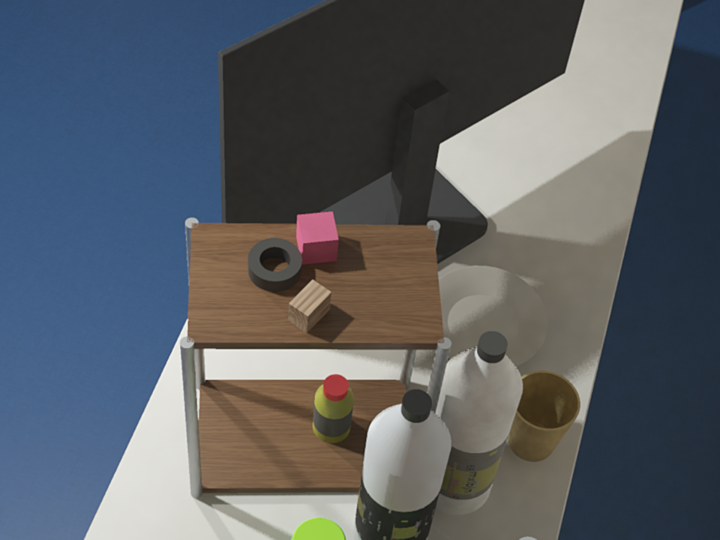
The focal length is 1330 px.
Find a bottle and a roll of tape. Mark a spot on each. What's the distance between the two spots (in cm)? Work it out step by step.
Bottle: at (333, 409), depth ≈ 157.6 cm
Roll of tape: at (274, 277), depth ≈ 136.0 cm
Difference in the image plane ≈ 16.7 cm
Depth difference = 157.6 - 136.0 = 21.6 cm
Total distance = sqrt(difference in the image plane^2 + depth difference^2) = sqrt(16.7^2 + 21.6^2) = 27.3 cm
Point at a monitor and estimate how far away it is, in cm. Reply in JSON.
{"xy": [376, 106], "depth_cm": 159.8}
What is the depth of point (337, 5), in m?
1.407
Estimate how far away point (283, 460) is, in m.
1.616
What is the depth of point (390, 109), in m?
1.623
